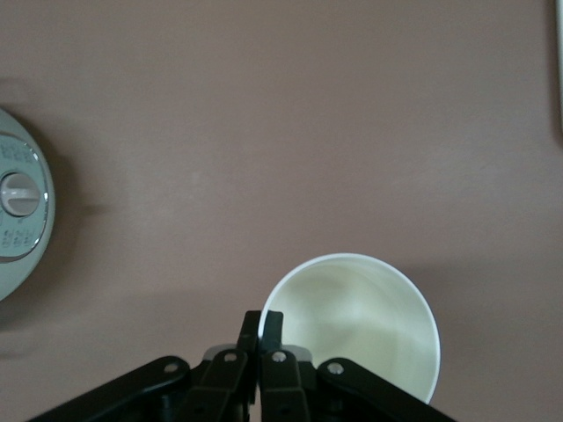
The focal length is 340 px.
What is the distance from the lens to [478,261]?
0.400 meters

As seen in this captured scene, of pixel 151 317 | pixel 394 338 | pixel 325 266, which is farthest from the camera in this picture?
pixel 151 317

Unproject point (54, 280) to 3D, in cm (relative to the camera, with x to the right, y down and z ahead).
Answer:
(-26.5, 7.6, 39.0)

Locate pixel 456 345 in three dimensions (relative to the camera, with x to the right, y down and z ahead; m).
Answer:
(0.201, 0.153, 0.395)

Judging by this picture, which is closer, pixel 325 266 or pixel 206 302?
pixel 325 266

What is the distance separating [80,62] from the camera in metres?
0.402

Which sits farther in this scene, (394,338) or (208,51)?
(208,51)

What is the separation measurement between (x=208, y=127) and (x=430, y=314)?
0.328m

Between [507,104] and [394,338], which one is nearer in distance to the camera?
[394,338]

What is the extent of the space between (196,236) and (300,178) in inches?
5.43

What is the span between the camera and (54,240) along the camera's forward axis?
39.2cm

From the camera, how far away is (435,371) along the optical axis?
145 millimetres

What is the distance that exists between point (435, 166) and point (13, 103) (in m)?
0.503

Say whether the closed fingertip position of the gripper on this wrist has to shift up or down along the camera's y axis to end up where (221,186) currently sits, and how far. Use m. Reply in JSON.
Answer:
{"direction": "up", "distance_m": 0.095}

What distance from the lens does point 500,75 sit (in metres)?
0.411

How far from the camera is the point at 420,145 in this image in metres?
0.406

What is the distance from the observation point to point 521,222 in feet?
1.324

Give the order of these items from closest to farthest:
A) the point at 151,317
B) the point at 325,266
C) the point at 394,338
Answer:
the point at 394,338 → the point at 325,266 → the point at 151,317

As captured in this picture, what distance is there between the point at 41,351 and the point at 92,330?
6.2 cm

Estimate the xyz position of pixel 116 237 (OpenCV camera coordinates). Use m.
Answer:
(-0.195, 0.027, 0.394)

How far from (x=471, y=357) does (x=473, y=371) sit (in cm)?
1.6

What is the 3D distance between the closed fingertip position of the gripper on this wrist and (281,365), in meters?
0.052

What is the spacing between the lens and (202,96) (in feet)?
1.323

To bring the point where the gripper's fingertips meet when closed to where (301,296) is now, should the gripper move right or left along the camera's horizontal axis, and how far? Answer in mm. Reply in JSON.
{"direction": "right", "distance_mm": 21}

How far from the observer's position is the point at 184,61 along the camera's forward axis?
0.404 metres

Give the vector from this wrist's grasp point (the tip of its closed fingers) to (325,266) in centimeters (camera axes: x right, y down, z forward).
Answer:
(3.5, -3.0, 4.5)

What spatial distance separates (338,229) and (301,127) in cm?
12.8
